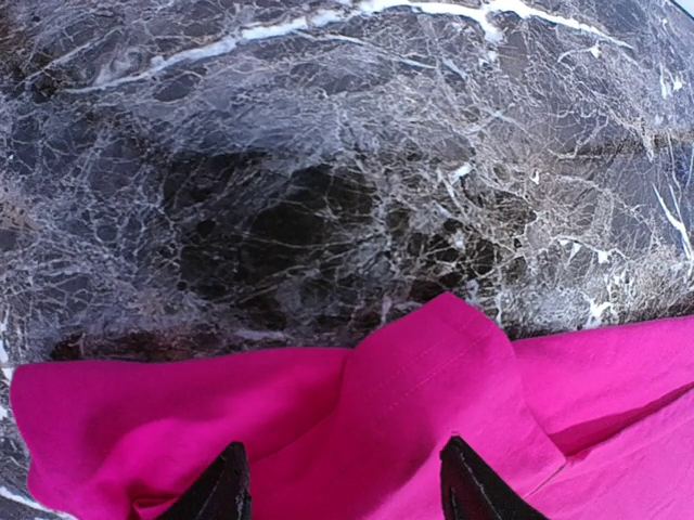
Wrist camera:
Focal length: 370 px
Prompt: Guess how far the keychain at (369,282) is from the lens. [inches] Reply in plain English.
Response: I don't see the keychain anywhere in the frame.

Prompt: Compute the depth of the point at (166,387) in camera coordinates. [inches] Reply in plain English.
Response: 4.0 inches, roughly.

Prompt: camera to the cloth at (434,379) distance pls
[inches] Reply in plain English.
Response: The cloth at (434,379) sits about 4.3 inches away.

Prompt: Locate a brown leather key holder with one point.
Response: No brown leather key holder in view, so I can't say.

Prompt: I'd like to know the distance between the point at (43,390) and the point at (225,229). [inches] Reply in plain English.
Response: 3.3 inches

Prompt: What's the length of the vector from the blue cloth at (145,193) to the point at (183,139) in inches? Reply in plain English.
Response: I don't see a blue cloth.

